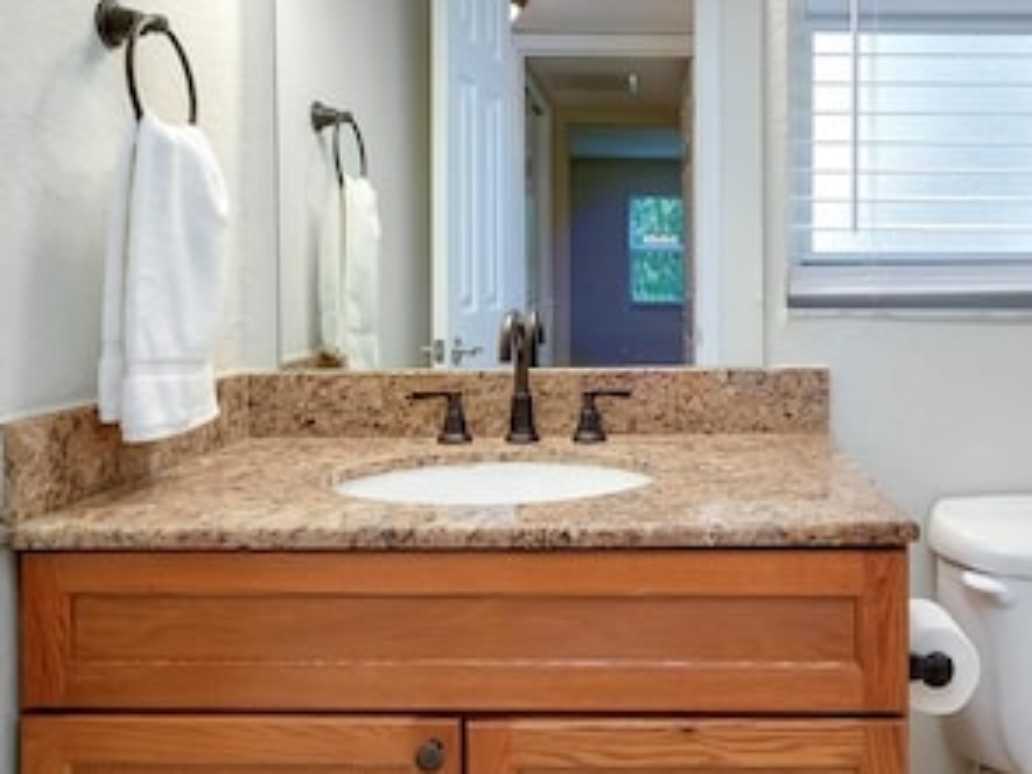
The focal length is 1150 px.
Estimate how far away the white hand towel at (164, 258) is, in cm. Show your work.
Opposite edges: (176, 123), (153, 443)
Physical size ≈ 35.0 cm
Size in the image = sqrt((176 - 153)^2 + (443 - 123)^2) = 321 px
Distance = focal length * physical size / size in the image = 1150 * 35.0 / 321 = 125.4 cm
